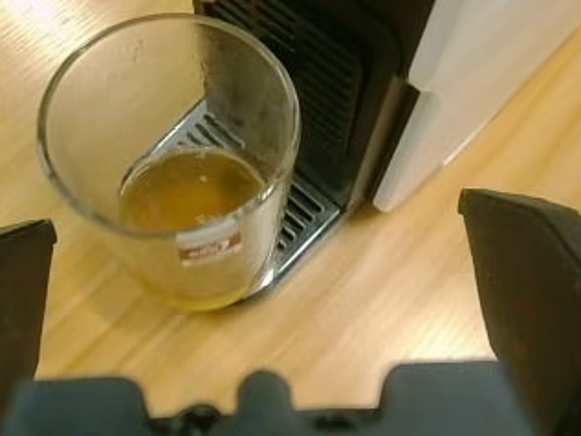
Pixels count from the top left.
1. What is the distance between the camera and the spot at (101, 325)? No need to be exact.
229 millimetres
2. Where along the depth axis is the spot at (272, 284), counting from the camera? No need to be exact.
225 millimetres
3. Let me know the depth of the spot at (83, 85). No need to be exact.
161 millimetres
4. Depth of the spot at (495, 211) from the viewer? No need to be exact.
110 millimetres
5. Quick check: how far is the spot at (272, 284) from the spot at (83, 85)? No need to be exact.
107 millimetres
